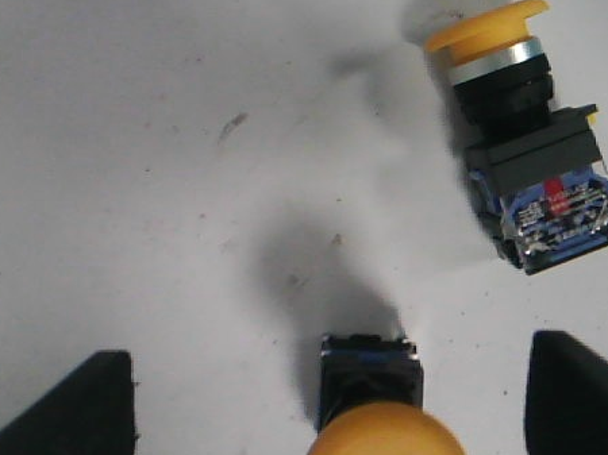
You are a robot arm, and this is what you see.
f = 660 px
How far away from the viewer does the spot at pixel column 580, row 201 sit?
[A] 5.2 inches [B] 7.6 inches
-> B
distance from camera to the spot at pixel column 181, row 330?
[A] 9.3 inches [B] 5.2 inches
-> A
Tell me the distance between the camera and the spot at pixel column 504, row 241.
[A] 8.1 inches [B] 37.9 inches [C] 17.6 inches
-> A
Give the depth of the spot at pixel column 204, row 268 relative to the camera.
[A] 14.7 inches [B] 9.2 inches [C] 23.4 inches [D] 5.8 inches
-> B
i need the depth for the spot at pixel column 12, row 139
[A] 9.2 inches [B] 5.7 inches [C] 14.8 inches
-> A
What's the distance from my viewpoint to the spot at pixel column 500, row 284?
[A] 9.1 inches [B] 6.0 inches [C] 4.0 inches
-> A
